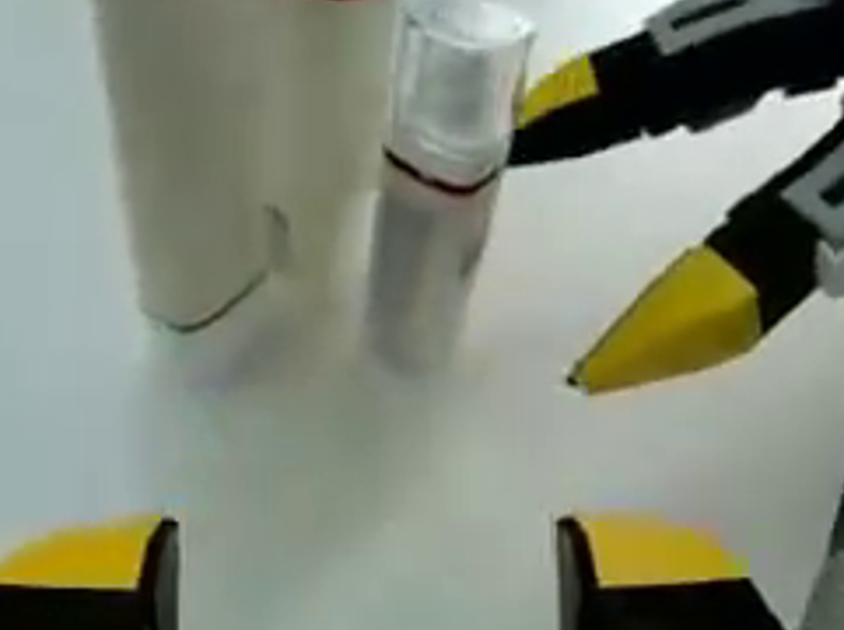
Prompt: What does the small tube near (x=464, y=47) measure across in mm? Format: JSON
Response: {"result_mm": 30}

